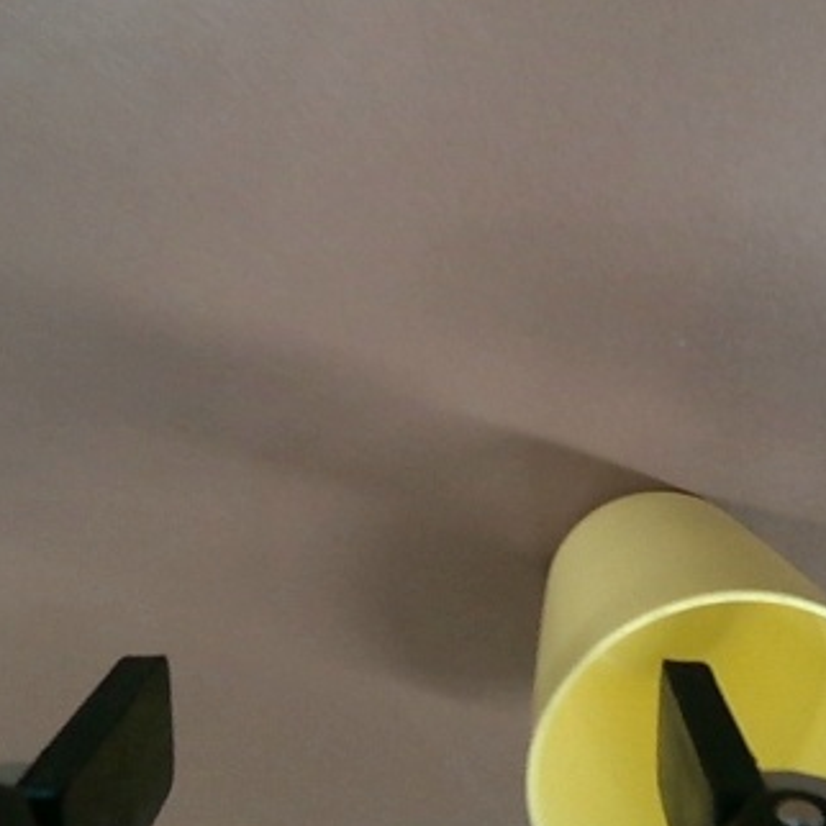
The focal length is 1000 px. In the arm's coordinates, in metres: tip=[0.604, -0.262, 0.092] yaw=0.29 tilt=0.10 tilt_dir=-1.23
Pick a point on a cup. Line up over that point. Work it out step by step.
Cup: pixel (673, 591)
Spot straight below the gripper: (432, 532)
Gap right in the image ≈ 0.046 m
Gap up in the image ≈ 0.018 m (as if seen from straight overhead; perspective puts the point's pixel below the landing spot)
Image right, in the arm's axes = (cos(yaw), sin(yaw)) = (cos(0.29), sin(0.29)) = (0.958, 0.286)
Image up, in the arm's axes = (-sin(yaw), cos(yaw)) = (-0.286, 0.958)
Move = gap right · image right + gap up · image up = 0.046 · (0.958, 0.286) + 0.018 · (-0.286, 0.958) = (0.039, 0.030) m
Target = tip + move = (0.604, -0.262) + (0.039, 0.030) = (0.643, -0.232) m
Length of the move = √(0.039² + 0.030²) = 0.049 m
Already lined up (within 0.02 m)? 0.049 ≥ 0.02, so no
